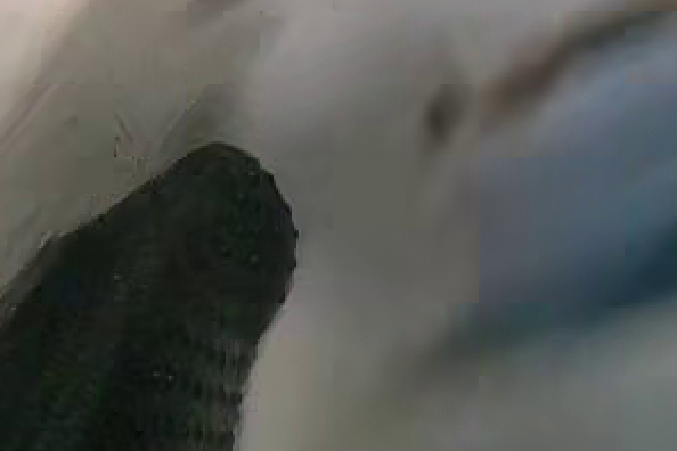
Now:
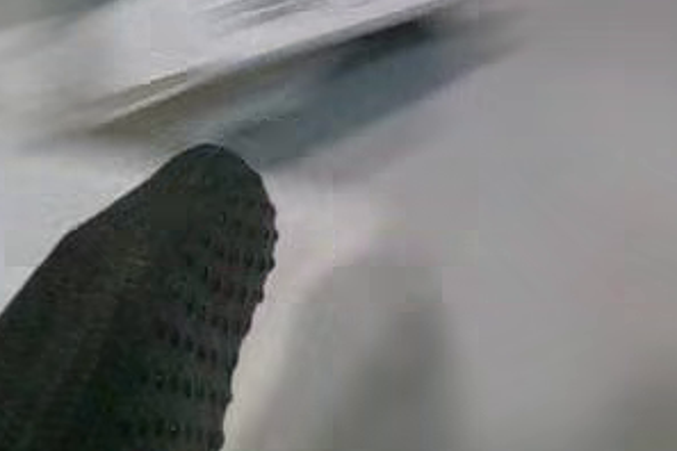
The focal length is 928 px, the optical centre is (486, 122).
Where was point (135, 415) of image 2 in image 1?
on the gripper
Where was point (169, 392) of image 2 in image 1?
on the gripper
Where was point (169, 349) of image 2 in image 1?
on the gripper
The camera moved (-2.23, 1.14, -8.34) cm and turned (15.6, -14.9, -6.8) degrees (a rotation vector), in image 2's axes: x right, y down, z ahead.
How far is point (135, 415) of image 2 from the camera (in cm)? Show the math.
Same point in image 1: it moves with the camera, so can't triangulate
Depth by eye ≈ 6.7 cm
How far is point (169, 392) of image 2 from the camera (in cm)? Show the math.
Same point in image 1: it moves with the camera, so can't triangulate
Depth by eye ≈ 7.2 cm
